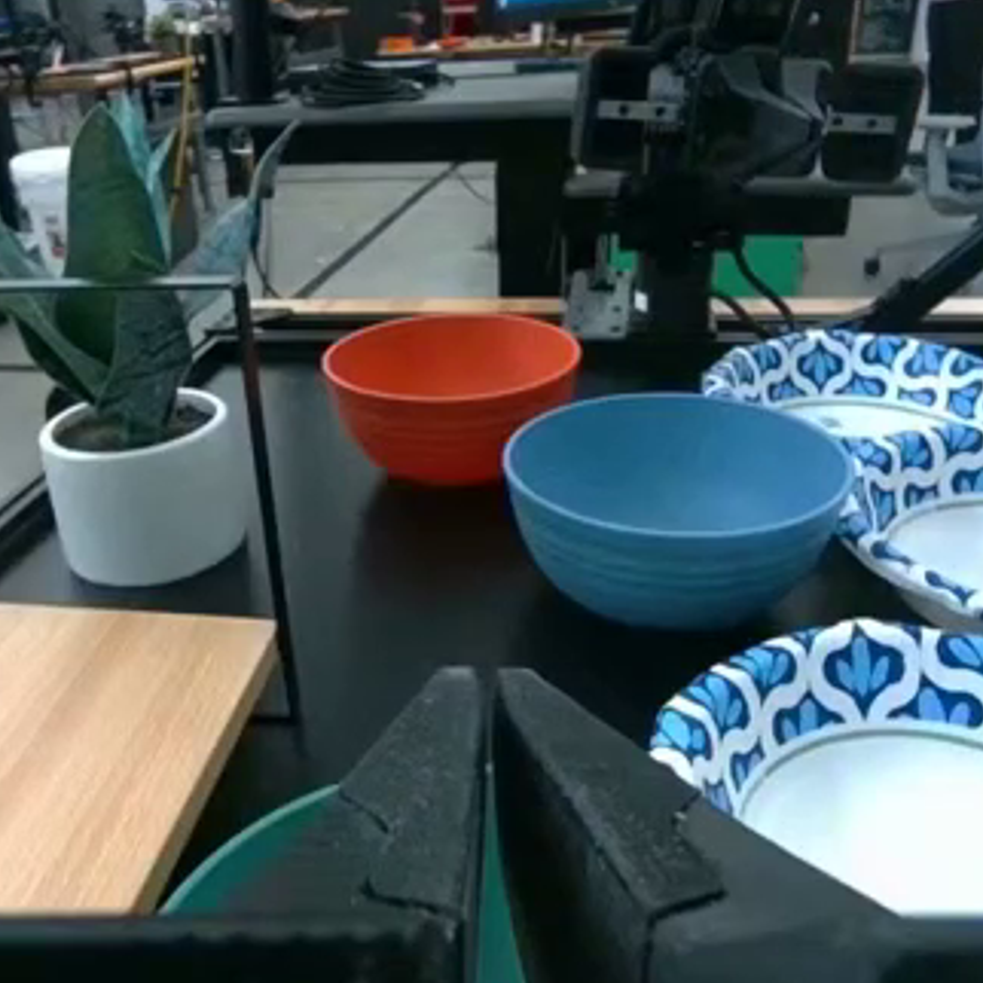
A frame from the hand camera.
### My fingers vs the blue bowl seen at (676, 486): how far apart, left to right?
Maybe 12.7 cm right.

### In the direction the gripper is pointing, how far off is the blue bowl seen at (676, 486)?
Estimated 37.3 cm.

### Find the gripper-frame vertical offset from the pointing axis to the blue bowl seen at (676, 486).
The gripper should go 8.7 cm down.

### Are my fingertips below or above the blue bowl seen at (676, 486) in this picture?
In the picture, the fingertips are below the blue bowl seen at (676, 486).

